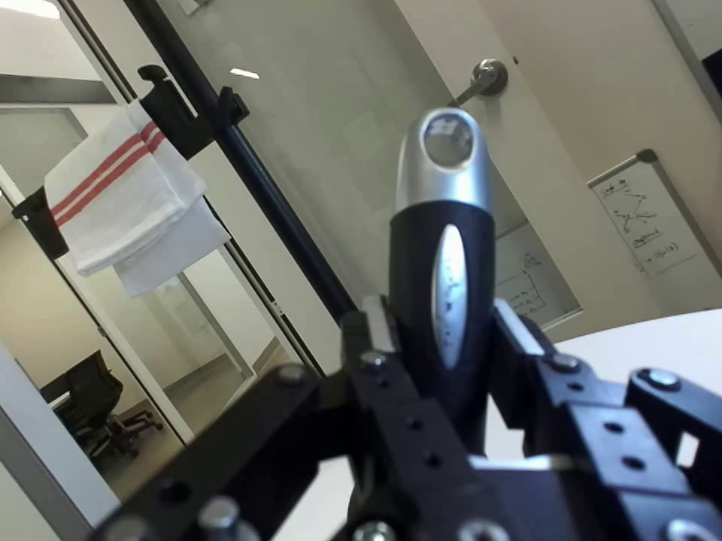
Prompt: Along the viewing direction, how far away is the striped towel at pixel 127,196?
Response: around 56.3 centimeters

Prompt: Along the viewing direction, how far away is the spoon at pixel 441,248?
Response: around 14.4 centimeters

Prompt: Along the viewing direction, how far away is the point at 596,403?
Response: around 11.1 centimeters

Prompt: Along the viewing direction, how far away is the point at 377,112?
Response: around 164.2 centimeters

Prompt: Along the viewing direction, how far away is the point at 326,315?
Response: around 175.8 centimeters

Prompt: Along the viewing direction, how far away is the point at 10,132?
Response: around 290.1 centimeters

